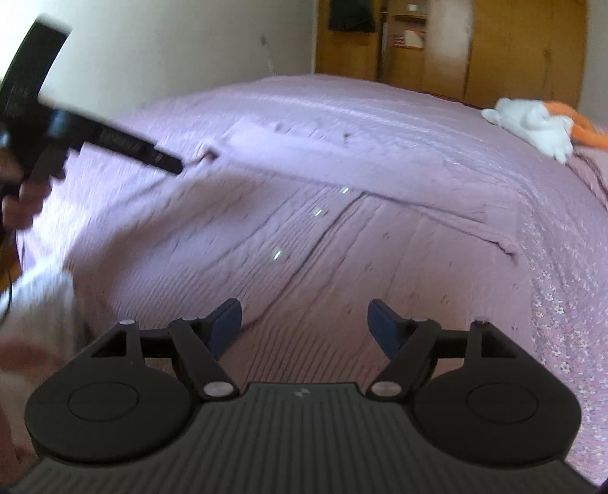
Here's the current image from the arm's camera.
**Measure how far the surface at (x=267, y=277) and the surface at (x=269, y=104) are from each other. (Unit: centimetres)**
64.9 cm

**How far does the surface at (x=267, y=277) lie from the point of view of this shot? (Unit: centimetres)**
23.0 cm

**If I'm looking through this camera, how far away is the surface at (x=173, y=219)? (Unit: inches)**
11.5 in

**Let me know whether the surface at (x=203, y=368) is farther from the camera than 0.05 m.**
yes

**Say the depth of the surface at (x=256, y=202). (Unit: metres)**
0.324 m

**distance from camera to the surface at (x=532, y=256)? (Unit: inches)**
10.2 in

